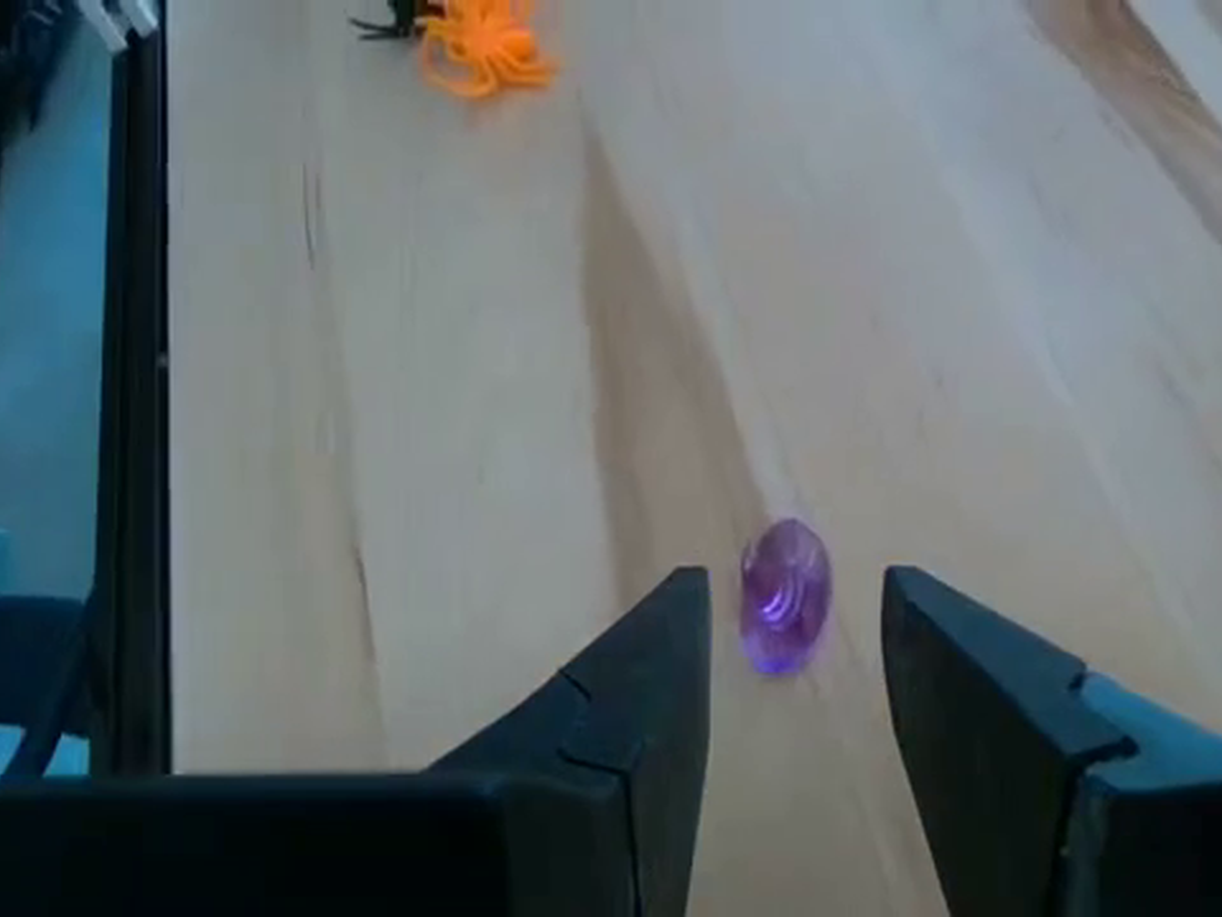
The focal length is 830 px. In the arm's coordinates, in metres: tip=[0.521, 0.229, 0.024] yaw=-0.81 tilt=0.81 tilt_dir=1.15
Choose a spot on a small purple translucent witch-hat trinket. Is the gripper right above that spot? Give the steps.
Small purple translucent witch-hat trinket: pixel (785, 594)
Spot straight below the gripper: (850, 631)
Offset right in the image ~ -0.011 m
Offset up in the image ~ 0.006 m
Image right, in the arm's axes = (cos(yaw), sin(yaw)) = (cos(-0.81), sin(-0.81)) = (0.689, -0.724)
Image up, in the arm's axes = (-sin(yaw), cos(yaw)) = (0.724, 0.689)
Move = offset right * image right + offset up * image up = -0.011 * (0.689, -0.724) + 0.006 * (0.724, 0.689) = (-0.003, 0.012) m
Target = tip + move = (0.521, 0.229) + (-0.003, 0.012) = (0.518, 0.241) m
Distance to move = sqrt((-0.003)**2 + 0.012**2) = 0.012 m
Lined up (within 0.02 m)? 0.012 < 0.02, so yes
